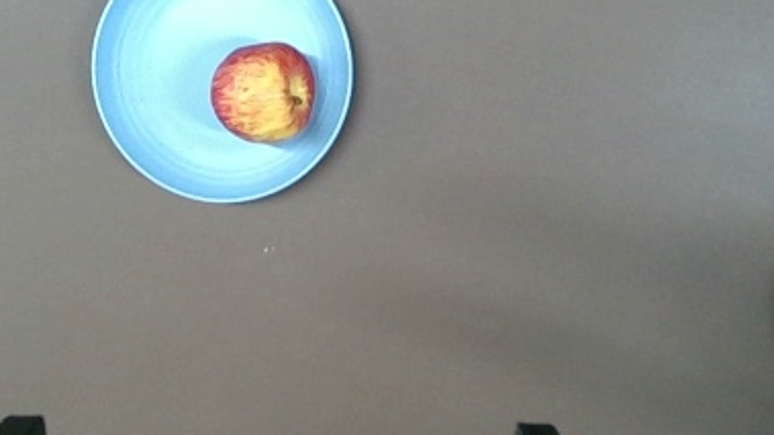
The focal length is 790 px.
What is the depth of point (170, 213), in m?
0.64
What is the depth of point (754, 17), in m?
0.59
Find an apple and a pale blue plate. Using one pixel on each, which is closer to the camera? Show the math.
Apple: pixel (262, 94), depth ≈ 54.9 cm
Pale blue plate: pixel (150, 90), depth ≈ 62.0 cm
Depths: 54.9 < 62.0
Closer to the camera: apple
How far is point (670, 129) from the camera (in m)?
0.61
